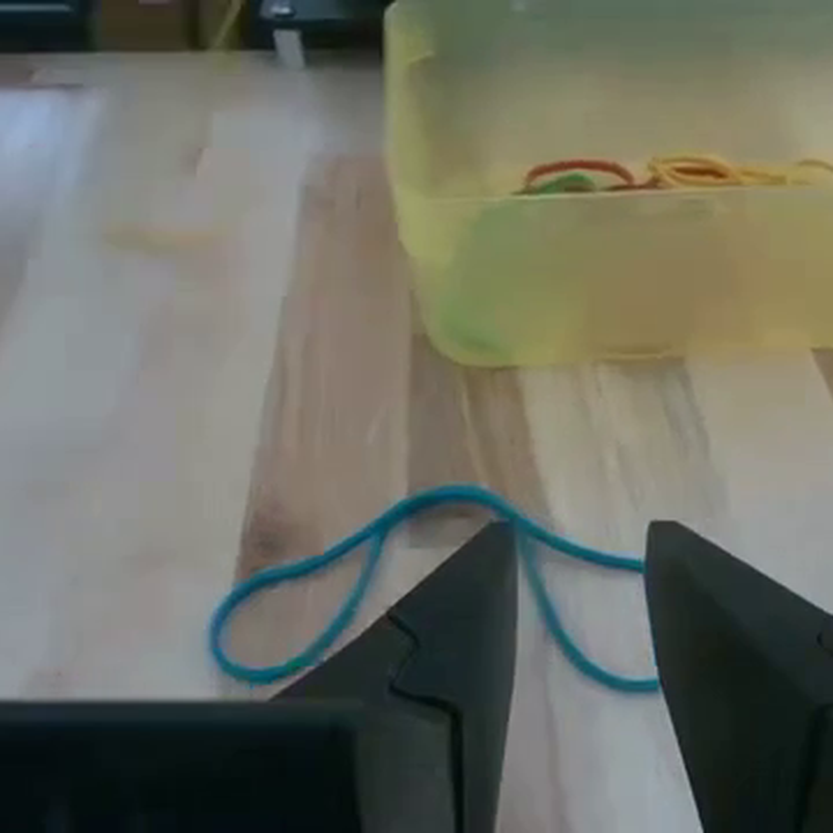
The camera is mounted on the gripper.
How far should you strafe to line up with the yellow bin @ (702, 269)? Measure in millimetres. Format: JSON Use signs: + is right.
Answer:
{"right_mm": 41}
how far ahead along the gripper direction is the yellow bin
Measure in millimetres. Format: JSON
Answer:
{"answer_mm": 115}
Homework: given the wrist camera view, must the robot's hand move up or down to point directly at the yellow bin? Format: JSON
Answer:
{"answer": "up"}
